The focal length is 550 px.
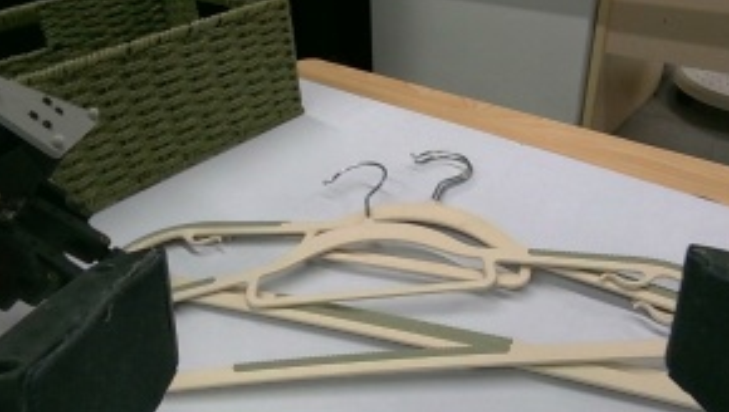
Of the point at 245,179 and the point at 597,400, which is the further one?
the point at 245,179

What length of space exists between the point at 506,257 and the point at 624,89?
1.538m

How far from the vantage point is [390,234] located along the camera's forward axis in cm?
39.2

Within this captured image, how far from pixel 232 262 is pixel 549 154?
0.279m

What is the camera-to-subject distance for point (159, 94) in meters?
0.467

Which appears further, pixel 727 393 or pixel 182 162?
pixel 182 162

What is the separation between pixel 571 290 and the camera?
1.091 ft

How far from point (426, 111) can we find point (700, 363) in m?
0.539

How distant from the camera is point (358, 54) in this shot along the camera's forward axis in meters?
1.808

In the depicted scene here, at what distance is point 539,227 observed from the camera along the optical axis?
388 mm

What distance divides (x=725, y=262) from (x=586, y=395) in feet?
0.696

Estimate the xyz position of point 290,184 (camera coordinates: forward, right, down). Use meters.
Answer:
(0.469, -0.063, -0.018)

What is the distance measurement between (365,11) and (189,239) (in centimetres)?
151.1

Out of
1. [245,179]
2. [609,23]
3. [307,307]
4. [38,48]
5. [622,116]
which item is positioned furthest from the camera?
[622,116]

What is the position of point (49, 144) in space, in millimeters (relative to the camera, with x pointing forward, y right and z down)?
(281, -161, -31)

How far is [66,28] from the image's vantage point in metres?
0.625

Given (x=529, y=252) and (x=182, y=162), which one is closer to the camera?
(x=529, y=252)

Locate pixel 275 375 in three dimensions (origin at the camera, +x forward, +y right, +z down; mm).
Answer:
(296, -49, 93)

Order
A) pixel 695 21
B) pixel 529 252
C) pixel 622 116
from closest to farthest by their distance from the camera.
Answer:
pixel 529 252 < pixel 695 21 < pixel 622 116

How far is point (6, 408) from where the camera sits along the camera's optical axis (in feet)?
0.188

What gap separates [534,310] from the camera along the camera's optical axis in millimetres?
321

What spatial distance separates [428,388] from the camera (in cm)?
28.2

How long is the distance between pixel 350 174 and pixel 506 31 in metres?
1.271
